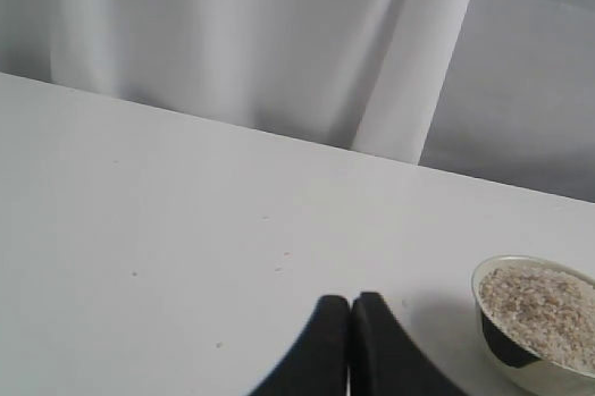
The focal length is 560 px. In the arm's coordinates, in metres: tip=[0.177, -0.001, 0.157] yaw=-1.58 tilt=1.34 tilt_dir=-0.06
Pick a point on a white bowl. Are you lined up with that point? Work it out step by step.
White bowl: pixel (552, 373)
Where the gripper would land if lowered vertically: below the image
Gap right in the image: about 0.162 m
Gap up in the image: about 0.144 m
Image right, in the arm's axes = (cos(yaw), sin(yaw)) = (cos(-1.58), sin(-1.58)) = (-0.009, -1.000)
Image up, in the arm's axes = (-sin(yaw), cos(yaw)) = (1.000, -0.009)
Move = gap right * image right + gap up * image up = 0.162 * (-0.009, -1.000) + 0.144 * (1.000, -0.009) = (0.143, -0.163) m
New position = tip + move = (0.177, -0.001) + (0.143, -0.163) = (0.320, -0.164) m
Distance to move = sqrt(0.143^2 + (-0.163)^2) = 0.217 m
Lined up (within 0.02 m)? 0.217 >= 0.02, so no
